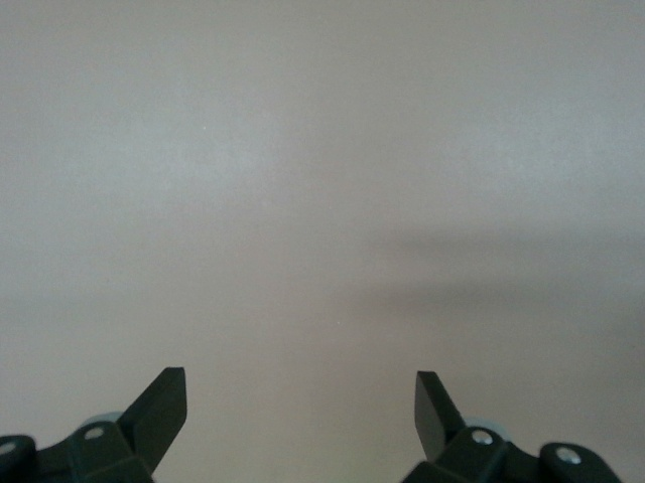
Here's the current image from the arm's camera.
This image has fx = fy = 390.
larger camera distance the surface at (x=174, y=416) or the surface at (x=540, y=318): The surface at (x=540, y=318).
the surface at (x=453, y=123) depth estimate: 21.8 inches.
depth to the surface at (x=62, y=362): 23.2 inches.
